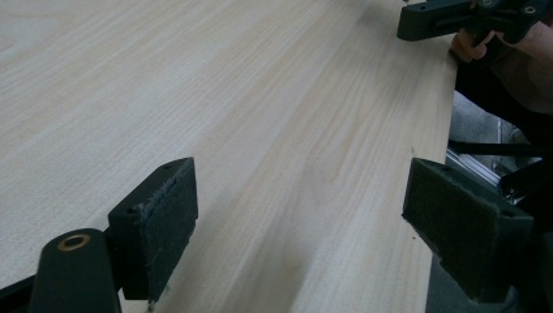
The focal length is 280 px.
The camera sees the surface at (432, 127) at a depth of 0.214 m.
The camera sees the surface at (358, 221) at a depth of 0.150 m.
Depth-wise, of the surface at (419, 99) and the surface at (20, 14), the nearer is the surface at (20, 14).
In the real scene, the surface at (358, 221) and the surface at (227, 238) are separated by 0.070 m, point to point.
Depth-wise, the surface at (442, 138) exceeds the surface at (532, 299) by 0.152 m.
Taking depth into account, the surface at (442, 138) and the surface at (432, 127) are 0.011 m apart.
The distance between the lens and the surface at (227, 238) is 0.123 m.
